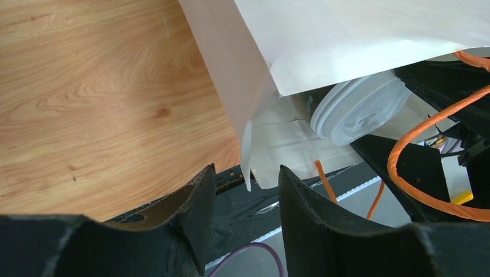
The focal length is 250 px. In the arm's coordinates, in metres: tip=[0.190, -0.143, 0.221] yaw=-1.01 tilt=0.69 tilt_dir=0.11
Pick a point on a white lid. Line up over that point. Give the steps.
White lid: pixel (364, 100)
Going straight down, the gripper lands at: (194, 112)
Offset right in the picture ≈ 0.083 m
Offset up in the picture ≈ 0.040 m
Picture right, in the arm's axes = (cos(yaw), sin(yaw)) = (cos(-1.01), sin(-1.01)) = (0.532, -0.847)
Picture up, in the arm's axes = (-sin(yaw), cos(yaw)) = (0.847, 0.532)
Move = offset right · picture right + offset up · picture up = 0.083 · (0.532, -0.847) + 0.040 · (0.847, 0.532) = (0.078, -0.049) m
New position = tip + move = (0.190, -0.143) + (0.078, -0.049) = (0.268, -0.192) m
Distance to move = √(0.078² + (-0.049)²) = 0.092 m
Lined up to begin with (within 0.02 m)? 0.092 ≥ 0.02, so no
